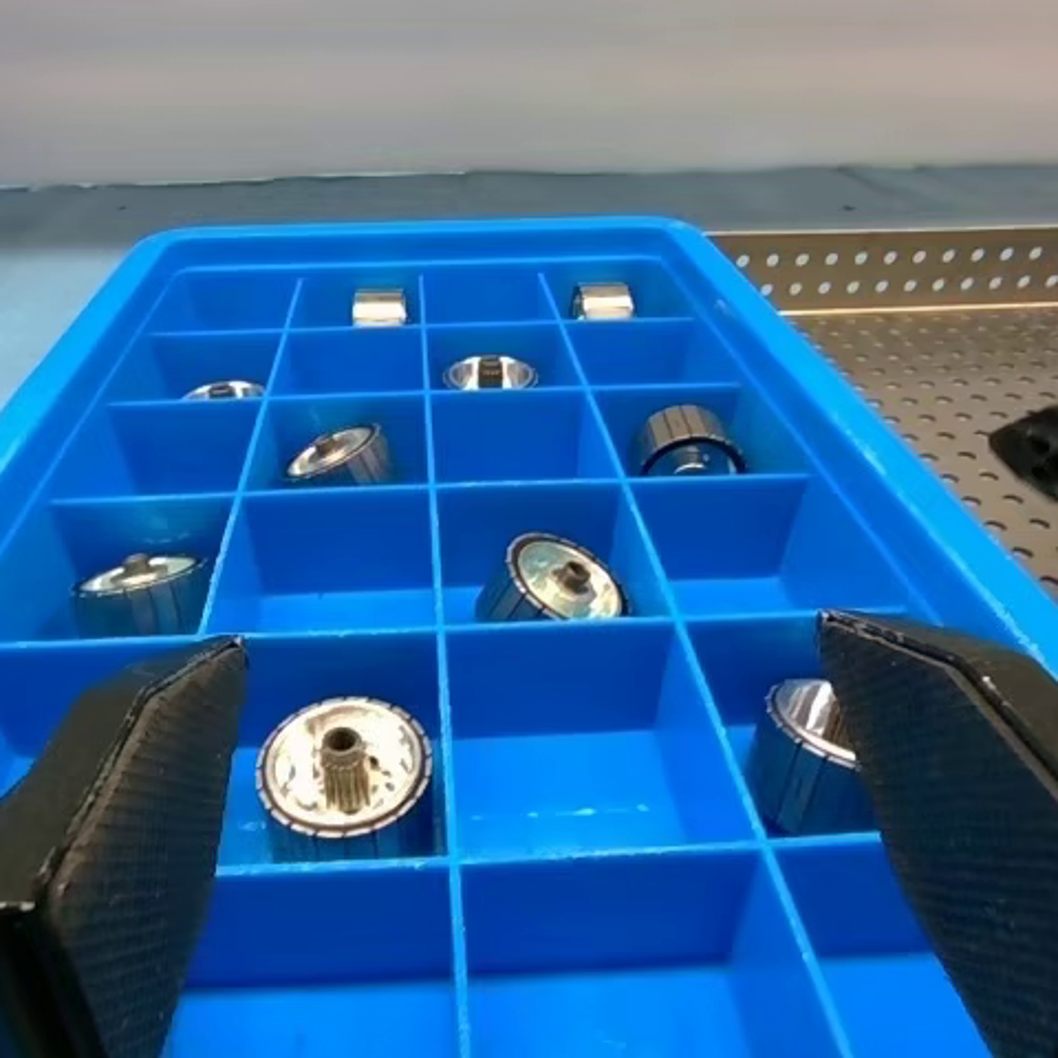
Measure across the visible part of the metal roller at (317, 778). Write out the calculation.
True size ~ 3.5 cm
Opposite edges: (256, 781), (430, 774)
Size in the image = sqrt((430 - 256)**2 + (781 - 774)**2) = 174 px
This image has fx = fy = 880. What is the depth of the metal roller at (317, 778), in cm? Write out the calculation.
Depth = focal length * true size / size in the image = 880 * 3.5 / 174 = 17.7 cm
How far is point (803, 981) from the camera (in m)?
0.134
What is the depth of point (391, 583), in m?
0.257
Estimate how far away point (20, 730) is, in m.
0.198
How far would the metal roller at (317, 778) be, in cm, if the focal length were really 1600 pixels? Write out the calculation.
Depth = focal length * true size / size in the image = 1600 * 3.5 / 174 = 32.2 cm
